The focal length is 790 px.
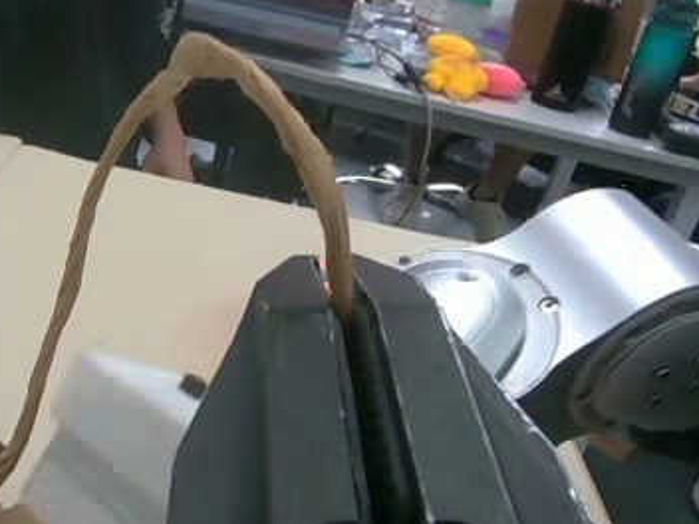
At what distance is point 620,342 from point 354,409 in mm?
178

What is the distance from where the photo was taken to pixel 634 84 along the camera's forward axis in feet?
3.611

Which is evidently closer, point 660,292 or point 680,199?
point 660,292

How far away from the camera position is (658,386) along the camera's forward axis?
0.244 metres

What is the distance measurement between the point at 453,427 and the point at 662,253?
0.192m

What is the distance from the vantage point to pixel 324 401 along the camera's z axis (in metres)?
0.067

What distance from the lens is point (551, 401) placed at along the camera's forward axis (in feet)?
0.754

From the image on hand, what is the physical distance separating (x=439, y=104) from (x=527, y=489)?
1076 mm

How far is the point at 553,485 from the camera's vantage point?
6.7 cm

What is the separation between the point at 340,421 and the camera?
0.066m

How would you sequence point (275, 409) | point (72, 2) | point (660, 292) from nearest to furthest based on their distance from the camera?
point (275, 409) < point (660, 292) < point (72, 2)

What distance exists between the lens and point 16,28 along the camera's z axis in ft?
2.616

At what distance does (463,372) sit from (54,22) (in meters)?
0.862

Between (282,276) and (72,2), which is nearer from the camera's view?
(282,276)

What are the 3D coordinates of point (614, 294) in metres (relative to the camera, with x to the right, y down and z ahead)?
(0.073, 0.009, 0.231)

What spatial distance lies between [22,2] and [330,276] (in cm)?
84.0

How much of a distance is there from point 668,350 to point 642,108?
948 millimetres

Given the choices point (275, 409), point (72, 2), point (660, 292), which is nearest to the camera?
point (275, 409)

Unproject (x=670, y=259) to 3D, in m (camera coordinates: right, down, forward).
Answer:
(0.091, -0.001, 0.238)

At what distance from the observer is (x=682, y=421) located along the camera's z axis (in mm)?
260

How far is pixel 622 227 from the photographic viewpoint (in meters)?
0.249

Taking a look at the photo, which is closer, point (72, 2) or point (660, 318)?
point (660, 318)

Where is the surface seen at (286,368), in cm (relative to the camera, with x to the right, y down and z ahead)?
(-0.6, 0.9, 7.0)
